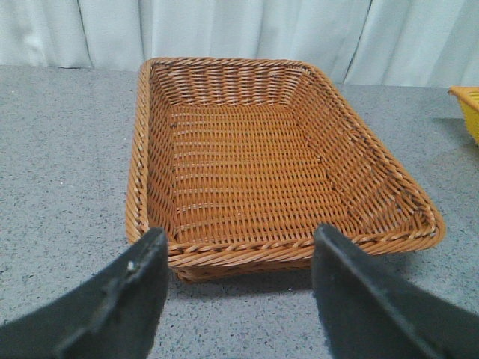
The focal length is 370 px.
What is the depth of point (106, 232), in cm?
32.9
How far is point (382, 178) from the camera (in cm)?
35.2
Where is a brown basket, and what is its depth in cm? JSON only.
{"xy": [253, 153], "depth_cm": 43.0}
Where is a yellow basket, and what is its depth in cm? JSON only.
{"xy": [468, 95], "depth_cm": 51.4}
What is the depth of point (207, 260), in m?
0.236
